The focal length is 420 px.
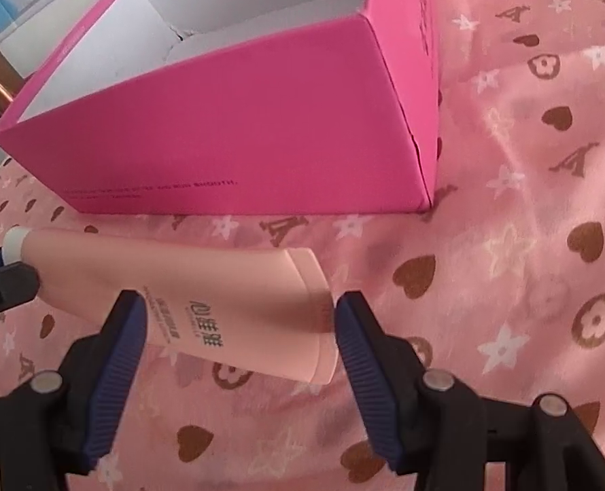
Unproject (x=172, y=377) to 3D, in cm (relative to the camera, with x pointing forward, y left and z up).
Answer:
(19.7, 6.3, -6.8)

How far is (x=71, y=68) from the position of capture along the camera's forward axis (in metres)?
0.307

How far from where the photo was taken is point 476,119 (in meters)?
0.206

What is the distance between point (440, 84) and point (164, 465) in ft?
0.835

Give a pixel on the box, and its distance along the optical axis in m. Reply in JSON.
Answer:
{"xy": [255, 121], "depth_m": 0.166}

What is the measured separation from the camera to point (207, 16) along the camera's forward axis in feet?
1.265

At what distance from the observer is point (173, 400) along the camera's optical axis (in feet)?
0.623

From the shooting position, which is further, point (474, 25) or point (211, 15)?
point (211, 15)

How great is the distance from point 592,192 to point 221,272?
0.525ft

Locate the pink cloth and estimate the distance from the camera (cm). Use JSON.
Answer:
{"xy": [595, 176], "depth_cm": 15.5}

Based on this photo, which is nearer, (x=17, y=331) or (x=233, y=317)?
(x=233, y=317)

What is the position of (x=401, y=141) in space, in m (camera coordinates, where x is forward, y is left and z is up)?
(0.156, -0.039, 0.039)

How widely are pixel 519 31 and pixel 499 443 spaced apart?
0.862 ft

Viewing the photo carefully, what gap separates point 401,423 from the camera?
0.249 feet

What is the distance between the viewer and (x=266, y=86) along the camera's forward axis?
0.147m

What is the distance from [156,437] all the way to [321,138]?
0.158m

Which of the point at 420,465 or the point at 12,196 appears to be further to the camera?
the point at 12,196

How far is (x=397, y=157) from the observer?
16.6 centimetres

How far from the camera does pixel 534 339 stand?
14.0cm

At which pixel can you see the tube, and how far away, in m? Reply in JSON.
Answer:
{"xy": [187, 293], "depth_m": 0.132}
